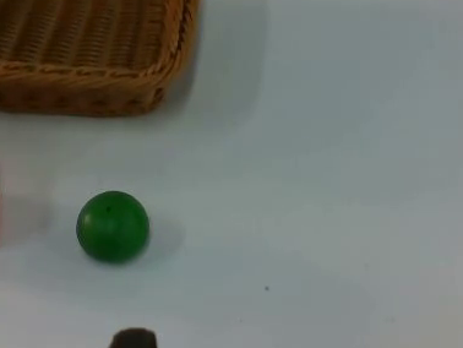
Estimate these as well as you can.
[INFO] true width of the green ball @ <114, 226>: 4.3 cm
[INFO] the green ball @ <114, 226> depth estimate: 43.7 cm
